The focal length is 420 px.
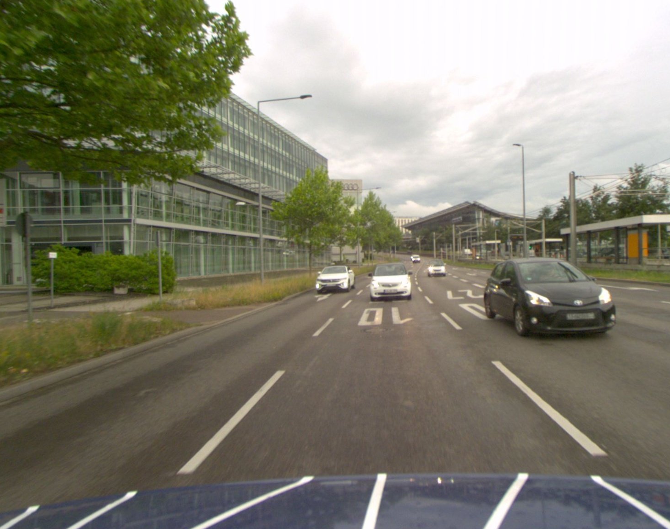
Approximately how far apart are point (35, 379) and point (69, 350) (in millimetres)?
1137

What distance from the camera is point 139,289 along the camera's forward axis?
23.2 meters

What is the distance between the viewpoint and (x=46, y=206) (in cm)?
2986

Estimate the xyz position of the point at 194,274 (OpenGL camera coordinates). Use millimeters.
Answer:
(-11421, -838, -36401)

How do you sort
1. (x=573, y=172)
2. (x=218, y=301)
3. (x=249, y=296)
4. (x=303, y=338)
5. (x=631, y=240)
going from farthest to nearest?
(x=573, y=172) > (x=631, y=240) > (x=249, y=296) > (x=218, y=301) > (x=303, y=338)

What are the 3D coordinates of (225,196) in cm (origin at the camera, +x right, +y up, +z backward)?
(-1004, 643, -4098)

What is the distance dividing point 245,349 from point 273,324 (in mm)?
3657

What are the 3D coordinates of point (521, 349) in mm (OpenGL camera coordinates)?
(3404, -1538, -7199)

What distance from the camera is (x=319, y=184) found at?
3295 centimetres

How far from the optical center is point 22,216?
35.2ft

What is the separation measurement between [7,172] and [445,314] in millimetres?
11168

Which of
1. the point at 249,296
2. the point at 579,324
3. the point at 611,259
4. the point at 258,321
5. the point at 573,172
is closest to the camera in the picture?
the point at 579,324

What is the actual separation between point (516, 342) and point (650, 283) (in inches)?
535

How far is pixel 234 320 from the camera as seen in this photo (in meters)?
14.0

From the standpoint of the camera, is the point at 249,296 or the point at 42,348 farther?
the point at 249,296

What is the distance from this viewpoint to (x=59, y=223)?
29.9 m

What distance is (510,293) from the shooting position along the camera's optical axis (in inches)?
324

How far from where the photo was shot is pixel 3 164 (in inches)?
361

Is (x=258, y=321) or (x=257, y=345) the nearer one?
(x=257, y=345)

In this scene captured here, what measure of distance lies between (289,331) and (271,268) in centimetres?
4358

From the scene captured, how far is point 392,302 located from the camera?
16626 mm

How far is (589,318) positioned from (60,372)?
8.94 meters
